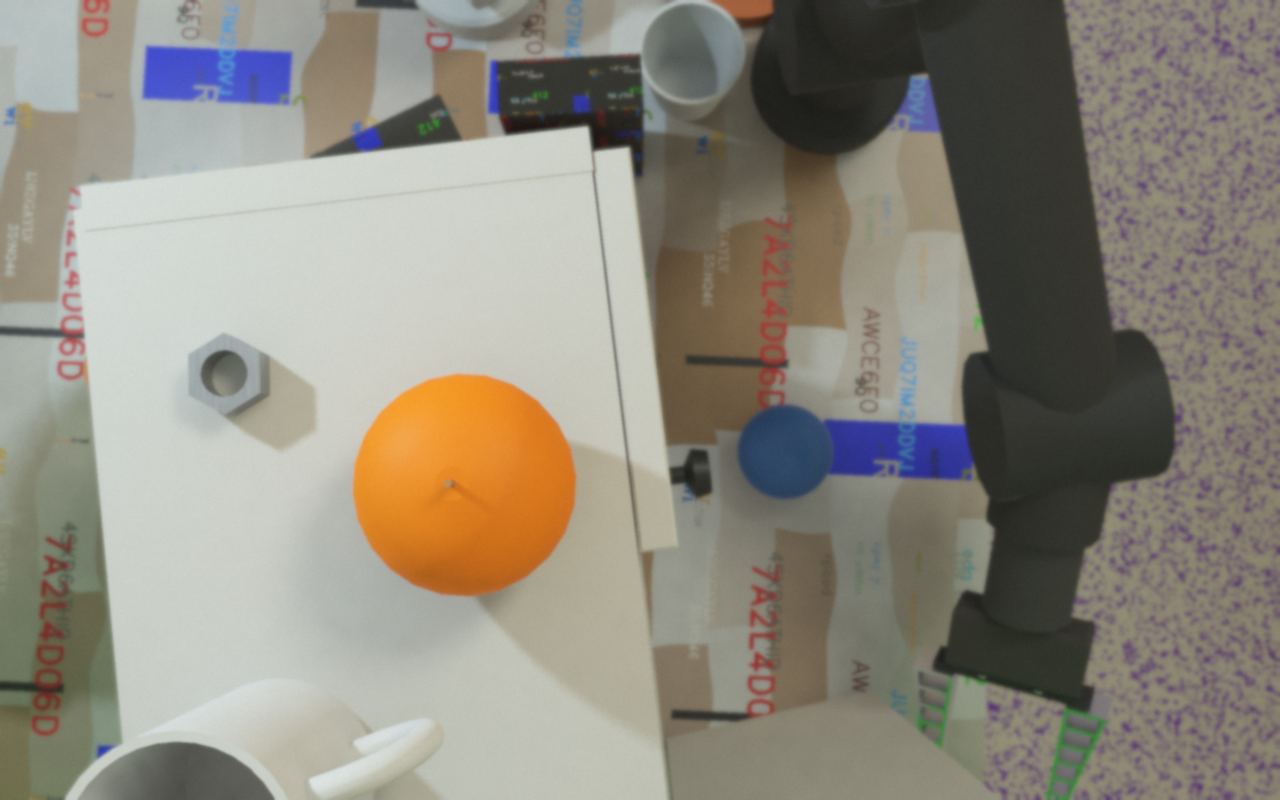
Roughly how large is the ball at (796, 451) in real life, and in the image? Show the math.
Real size ~ 6.5 cm
Opposite edges: (737, 451), (832, 451)
Size in the image = 832 - 737 = 95 px
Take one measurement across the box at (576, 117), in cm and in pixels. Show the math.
Real size ~ 8.7 cm
Opposite edges: (500, 121), (643, 114)
Size in the image = sqrt((643 - 500)**2 + (121 - 114)**2) = 143 px
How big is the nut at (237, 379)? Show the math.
Real size ~ 3.2 cm
Opposite edges: (188, 354), (267, 395)
Size in the image = sqrt((267 - 188)**2 + (395 - 354)**2) = 89 px
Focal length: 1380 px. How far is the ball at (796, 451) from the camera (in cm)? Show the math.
Depth = focal length * real size / size in the image = 1380 * 6.5 / 95 = 94.4 cm
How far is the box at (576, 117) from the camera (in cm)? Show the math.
Depth = focal length * real size / size in the image = 1380 * 8.7 / 143 = 84.0 cm
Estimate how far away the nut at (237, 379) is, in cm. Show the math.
Depth = focal length * real size / size in the image = 1380 * 3.2 / 89 = 49.6 cm
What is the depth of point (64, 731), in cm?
98.1
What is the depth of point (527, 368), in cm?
50.8
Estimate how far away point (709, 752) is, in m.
0.89
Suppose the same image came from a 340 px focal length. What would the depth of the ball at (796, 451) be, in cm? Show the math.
Depth = focal length * real size / size in the image = 340 * 6.5 / 95 = 23.3 cm
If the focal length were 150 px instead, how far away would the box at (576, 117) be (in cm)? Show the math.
Depth = focal length * real size / size in the image = 150 * 8.7 / 143 = 9.1 cm
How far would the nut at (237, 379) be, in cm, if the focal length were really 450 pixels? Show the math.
Depth = focal length * real size / size in the image = 450 * 3.2 / 89 = 16.2 cm
